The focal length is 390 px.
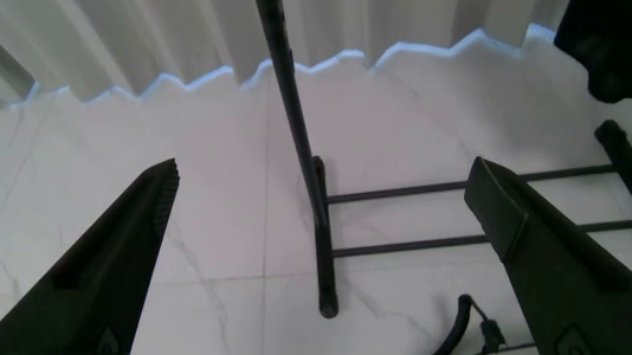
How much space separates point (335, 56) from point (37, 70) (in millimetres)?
969

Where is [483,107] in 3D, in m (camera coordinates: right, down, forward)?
(0.449, -0.189, 1.064)

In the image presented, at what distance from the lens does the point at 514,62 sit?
1134 millimetres

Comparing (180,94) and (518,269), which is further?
(180,94)

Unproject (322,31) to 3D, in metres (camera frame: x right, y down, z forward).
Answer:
(0.018, -0.434, 1.148)

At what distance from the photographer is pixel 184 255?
0.913 meters

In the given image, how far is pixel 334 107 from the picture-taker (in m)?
1.121

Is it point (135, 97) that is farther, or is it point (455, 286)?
point (135, 97)

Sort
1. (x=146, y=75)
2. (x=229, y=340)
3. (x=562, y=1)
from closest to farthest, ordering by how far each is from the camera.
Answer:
(x=229, y=340)
(x=562, y=1)
(x=146, y=75)

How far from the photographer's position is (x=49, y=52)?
1099mm

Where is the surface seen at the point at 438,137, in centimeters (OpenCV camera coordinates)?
(31.7, -10.3, 102.6)

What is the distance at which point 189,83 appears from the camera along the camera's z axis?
1230 mm

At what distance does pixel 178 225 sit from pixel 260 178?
0.244 meters

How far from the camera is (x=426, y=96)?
1104 mm

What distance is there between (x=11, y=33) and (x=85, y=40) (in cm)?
22.7

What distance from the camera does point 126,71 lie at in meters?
1.163

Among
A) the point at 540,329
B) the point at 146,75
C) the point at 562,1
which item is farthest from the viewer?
the point at 146,75

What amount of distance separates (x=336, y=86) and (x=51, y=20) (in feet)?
2.743

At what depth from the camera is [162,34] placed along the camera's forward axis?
3.630 feet

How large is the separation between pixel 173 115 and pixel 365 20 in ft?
2.078

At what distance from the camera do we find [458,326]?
0.762m

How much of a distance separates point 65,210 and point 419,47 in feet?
3.706
